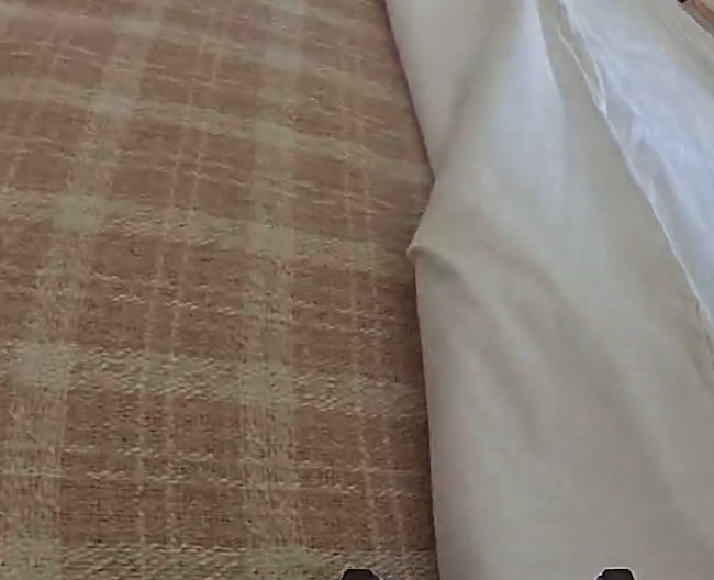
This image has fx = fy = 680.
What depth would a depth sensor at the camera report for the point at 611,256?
21.6 cm
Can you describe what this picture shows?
A brown and cream plaid woven fabric lies on the left beside smooth, pale cloth with soft folds on the right, and two dark tips show at the bottom edge.
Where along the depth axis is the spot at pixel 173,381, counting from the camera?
13.8 cm
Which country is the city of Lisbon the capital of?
Portugal
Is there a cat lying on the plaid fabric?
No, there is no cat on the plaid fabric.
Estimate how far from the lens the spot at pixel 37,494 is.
11.4 cm
